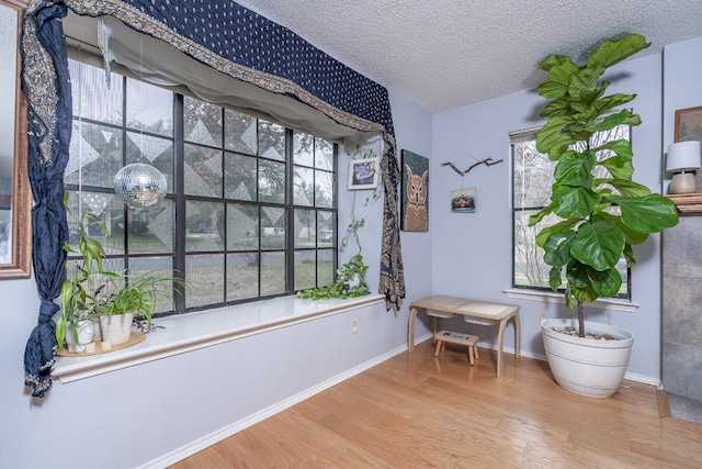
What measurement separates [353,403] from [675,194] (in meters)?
2.69

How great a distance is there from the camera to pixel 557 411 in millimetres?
2113

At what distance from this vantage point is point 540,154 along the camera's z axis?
3068 mm

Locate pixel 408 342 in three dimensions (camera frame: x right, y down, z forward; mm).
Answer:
(589, 1099, 3242)

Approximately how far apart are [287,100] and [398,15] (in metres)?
0.89

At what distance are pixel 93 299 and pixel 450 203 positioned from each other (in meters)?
3.18

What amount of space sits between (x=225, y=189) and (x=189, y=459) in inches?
64.1

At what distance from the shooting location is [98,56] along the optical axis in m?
1.69

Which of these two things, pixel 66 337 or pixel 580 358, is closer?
pixel 66 337

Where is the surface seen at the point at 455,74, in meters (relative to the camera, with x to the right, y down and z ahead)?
(0.92, -1.40, 2.78)

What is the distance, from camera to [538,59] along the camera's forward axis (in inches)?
100

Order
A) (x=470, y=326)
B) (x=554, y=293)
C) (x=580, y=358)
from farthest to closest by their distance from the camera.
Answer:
1. (x=470, y=326)
2. (x=554, y=293)
3. (x=580, y=358)

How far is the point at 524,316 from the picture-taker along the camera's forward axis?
3090mm

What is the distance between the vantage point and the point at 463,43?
2312 millimetres

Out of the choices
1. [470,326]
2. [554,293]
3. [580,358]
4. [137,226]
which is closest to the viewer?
[137,226]

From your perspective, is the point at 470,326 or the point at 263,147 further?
the point at 470,326

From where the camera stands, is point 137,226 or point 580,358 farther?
point 580,358

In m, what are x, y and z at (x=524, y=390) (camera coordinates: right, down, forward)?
(1.32, 1.18, 2.40)

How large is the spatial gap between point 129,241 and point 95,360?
0.74 meters

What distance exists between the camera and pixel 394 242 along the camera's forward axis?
292cm

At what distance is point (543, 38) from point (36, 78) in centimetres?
292

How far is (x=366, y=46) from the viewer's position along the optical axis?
7.77ft

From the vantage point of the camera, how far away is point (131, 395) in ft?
4.83
